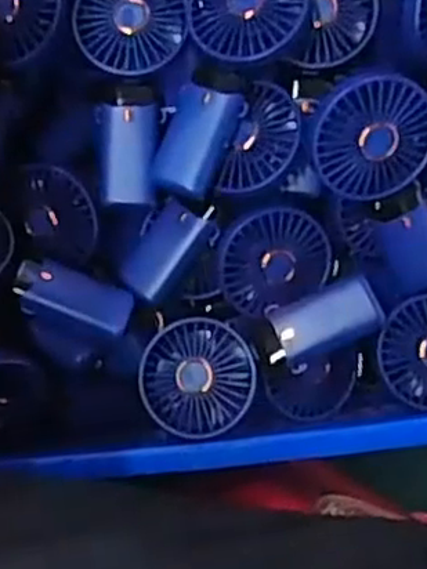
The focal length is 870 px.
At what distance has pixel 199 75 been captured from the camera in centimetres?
63.0

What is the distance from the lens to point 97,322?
63.5 cm

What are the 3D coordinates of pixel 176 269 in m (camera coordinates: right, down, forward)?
(-0.029, -0.011, 0.659)

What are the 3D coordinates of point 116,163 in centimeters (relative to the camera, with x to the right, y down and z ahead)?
(-7.3, -9.1, 64.7)

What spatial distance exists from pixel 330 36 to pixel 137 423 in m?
0.34

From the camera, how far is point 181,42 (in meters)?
0.66

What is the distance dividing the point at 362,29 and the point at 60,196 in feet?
0.89

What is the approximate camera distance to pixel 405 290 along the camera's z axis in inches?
26.74

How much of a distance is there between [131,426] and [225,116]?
0.839 feet

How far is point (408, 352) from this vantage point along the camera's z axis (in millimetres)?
678

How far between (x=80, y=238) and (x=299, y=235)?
16.5cm

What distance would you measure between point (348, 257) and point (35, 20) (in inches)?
11.77

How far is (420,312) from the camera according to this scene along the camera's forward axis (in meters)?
0.68

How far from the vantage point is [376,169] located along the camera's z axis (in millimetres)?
612

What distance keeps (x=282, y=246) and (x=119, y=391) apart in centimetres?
17.7

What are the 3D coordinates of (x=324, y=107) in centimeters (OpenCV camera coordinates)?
(7.4, -11.9, 58.8)

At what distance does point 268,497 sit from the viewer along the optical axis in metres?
0.70

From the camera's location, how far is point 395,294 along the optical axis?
2.288 ft
